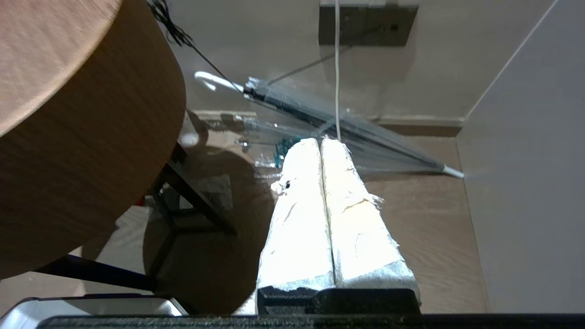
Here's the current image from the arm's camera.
### Along the viewing direction, how far away is the surface at [69, 13]? I need it in meters. Digits only.
0.260

### What's the z-distance of the surface at [395, 146] from the camera? I need it in meters. Digits only.
0.760

### How much distance separates the camera from the surface at [300, 162]? I need it in meters. Digits only.
0.101

